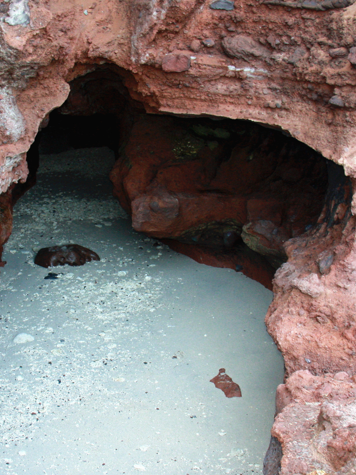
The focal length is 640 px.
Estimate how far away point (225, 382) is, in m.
4.31
